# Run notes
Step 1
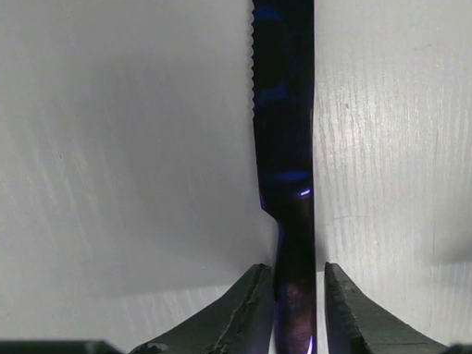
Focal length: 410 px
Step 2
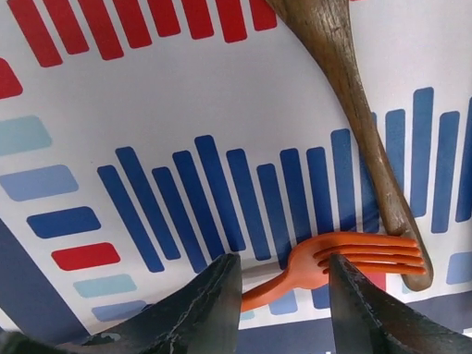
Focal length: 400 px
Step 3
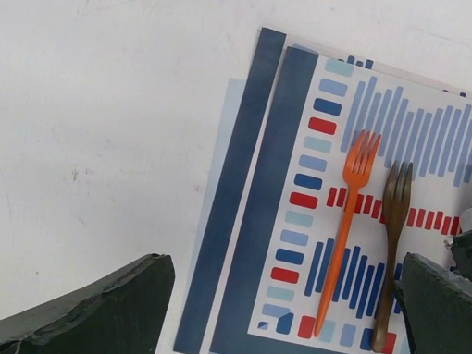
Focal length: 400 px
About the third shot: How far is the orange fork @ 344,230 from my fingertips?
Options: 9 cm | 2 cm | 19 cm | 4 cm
19 cm
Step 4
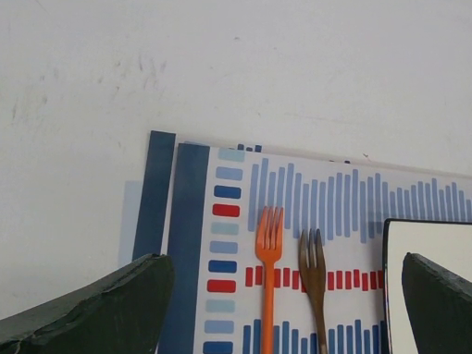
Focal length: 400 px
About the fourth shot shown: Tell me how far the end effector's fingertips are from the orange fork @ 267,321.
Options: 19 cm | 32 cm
19 cm
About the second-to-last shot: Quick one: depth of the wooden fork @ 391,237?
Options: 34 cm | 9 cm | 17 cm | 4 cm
34 cm
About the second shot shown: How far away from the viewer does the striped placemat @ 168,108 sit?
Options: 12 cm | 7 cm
12 cm
